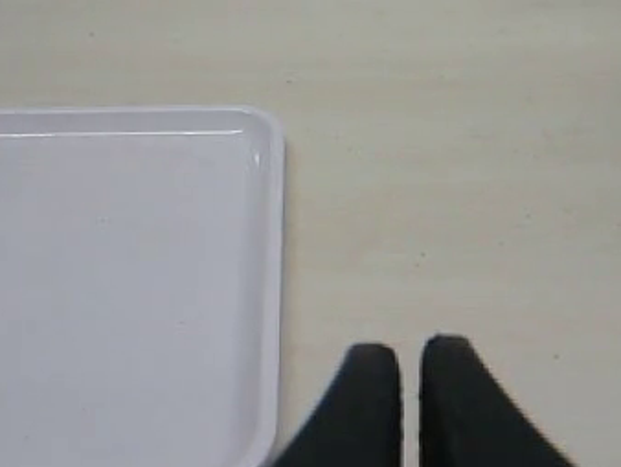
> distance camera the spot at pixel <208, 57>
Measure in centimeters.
I'd say 58.9 cm.
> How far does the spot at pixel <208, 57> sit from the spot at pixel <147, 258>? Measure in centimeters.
About 20.4 cm.
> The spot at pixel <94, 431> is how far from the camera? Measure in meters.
The camera is 0.350 m from the spot at pixel <94, 431>.
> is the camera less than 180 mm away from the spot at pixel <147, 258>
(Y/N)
N.
